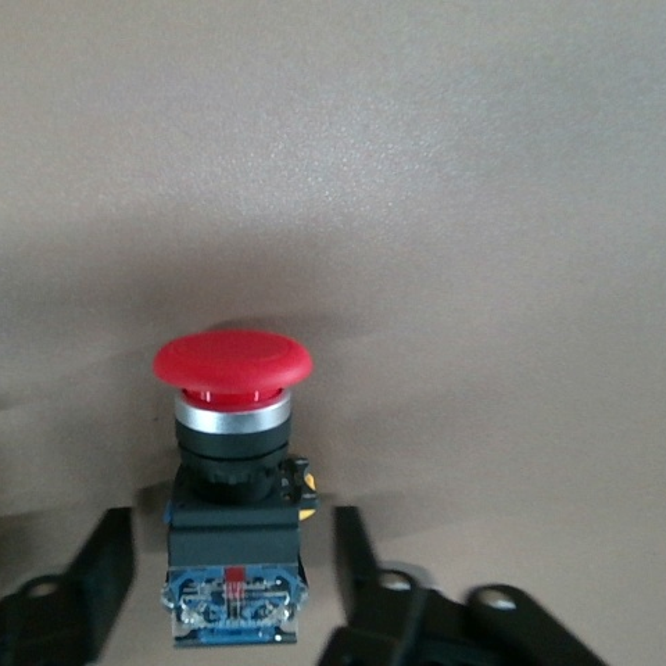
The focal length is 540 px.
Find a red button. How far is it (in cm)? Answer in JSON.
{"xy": [232, 371], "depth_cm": 12.7}
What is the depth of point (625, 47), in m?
0.14
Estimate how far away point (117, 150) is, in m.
0.14
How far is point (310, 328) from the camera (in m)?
0.15
